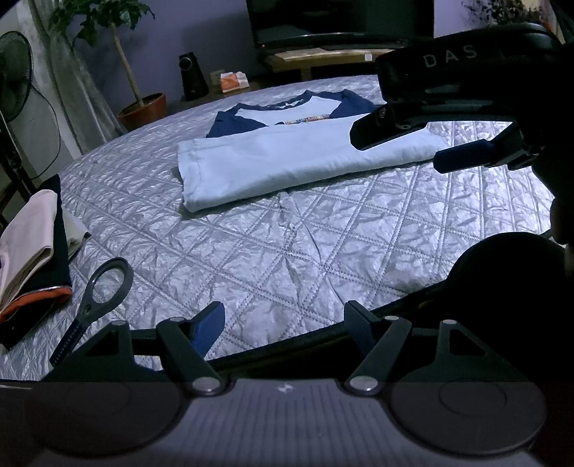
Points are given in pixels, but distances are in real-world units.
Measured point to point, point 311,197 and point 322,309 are 5 in apart.
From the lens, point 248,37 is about 41 in away.
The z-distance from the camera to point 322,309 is 7 in.
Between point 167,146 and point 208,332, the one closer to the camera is point 208,332.
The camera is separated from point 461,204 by 9 in.
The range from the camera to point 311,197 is 10 in.
